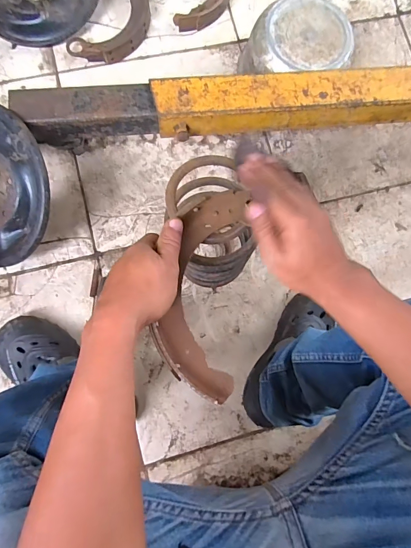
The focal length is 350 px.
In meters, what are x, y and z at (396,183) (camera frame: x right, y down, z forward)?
(0.421, -0.201, 0.768)

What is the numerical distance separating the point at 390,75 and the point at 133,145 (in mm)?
497

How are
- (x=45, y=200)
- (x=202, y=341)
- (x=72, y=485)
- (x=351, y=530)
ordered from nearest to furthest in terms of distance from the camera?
(x=72, y=485) → (x=351, y=530) → (x=45, y=200) → (x=202, y=341)

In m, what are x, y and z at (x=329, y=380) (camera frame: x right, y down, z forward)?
(0.172, 0.148, 0.494)

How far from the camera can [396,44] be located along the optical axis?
2.623 ft

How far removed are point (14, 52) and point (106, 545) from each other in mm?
877

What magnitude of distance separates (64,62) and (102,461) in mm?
787

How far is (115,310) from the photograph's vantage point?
11.86 inches

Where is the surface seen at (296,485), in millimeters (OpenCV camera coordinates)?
(91, 210, 358)

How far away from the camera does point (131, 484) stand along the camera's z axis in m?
0.265

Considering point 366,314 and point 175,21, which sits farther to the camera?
point 175,21

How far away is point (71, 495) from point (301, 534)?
0.212m

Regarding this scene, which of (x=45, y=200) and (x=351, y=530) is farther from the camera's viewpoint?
(x=45, y=200)

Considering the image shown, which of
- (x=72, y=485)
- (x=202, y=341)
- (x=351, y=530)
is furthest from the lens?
(x=202, y=341)

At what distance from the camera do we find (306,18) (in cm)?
65.0

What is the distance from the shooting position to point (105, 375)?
0.895ft

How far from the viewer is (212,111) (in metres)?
0.575

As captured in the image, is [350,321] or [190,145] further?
[190,145]

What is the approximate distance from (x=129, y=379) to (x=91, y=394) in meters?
0.033

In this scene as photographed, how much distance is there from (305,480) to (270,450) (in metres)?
0.349

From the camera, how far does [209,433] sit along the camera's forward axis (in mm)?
677

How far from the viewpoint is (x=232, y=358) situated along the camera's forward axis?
0.711 m

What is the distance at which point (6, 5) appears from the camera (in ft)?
2.325
